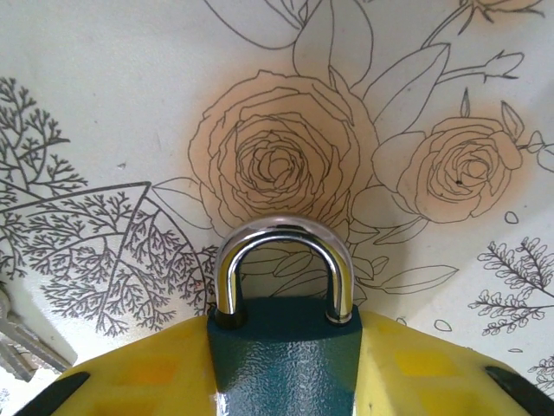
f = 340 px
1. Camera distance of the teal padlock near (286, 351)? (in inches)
3.1 inches or so.
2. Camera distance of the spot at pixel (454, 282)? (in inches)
3.6 inches or so.
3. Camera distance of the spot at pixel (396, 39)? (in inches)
2.5 inches or so.
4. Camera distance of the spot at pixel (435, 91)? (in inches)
2.7 inches or so.
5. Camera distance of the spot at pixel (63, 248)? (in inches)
3.1 inches or so.
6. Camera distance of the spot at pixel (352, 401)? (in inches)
3.4 inches or so.
